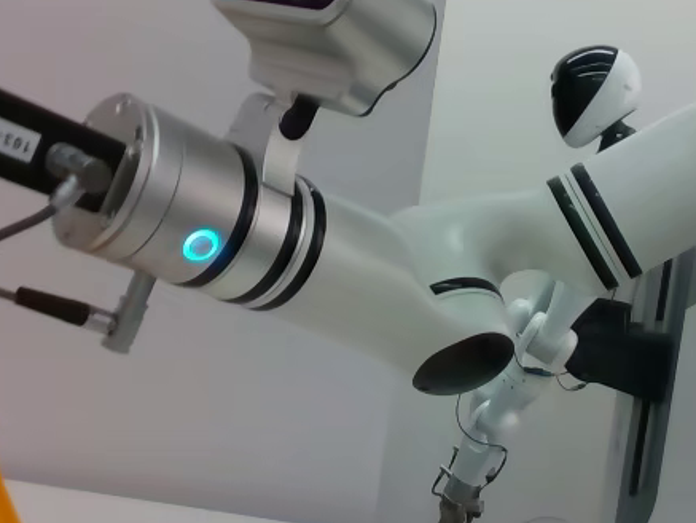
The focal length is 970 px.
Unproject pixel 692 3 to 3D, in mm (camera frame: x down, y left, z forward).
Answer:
(-656, -876, 2463)

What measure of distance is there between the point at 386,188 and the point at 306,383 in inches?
6.70

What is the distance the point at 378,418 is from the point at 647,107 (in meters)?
1.93

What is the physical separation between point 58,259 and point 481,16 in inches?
74.04

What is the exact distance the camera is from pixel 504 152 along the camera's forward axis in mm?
2407

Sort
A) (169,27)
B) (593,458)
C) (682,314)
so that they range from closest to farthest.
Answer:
(169,27), (682,314), (593,458)

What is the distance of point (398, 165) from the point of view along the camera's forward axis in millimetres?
780

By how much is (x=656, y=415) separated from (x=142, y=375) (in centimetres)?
139.7

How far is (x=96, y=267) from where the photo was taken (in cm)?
78.4

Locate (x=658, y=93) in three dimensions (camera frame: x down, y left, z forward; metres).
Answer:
(-0.433, -0.798, 2.479)

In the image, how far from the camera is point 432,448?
7.976 feet

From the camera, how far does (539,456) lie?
2.24 m

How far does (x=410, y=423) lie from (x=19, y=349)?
1.78 metres

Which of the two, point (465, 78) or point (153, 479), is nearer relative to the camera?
point (153, 479)

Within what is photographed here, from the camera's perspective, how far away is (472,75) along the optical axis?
2.45m

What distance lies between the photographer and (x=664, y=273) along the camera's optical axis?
1.92m

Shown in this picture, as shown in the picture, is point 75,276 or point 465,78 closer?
point 75,276

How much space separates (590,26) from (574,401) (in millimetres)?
953

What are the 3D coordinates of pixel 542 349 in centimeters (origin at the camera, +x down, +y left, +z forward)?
(16.8, -36.9, 182.1)

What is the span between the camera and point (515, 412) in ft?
6.18

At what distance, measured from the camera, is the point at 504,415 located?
6.182ft

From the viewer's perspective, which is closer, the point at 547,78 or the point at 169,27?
the point at 169,27

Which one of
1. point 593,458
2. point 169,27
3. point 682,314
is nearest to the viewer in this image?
point 169,27
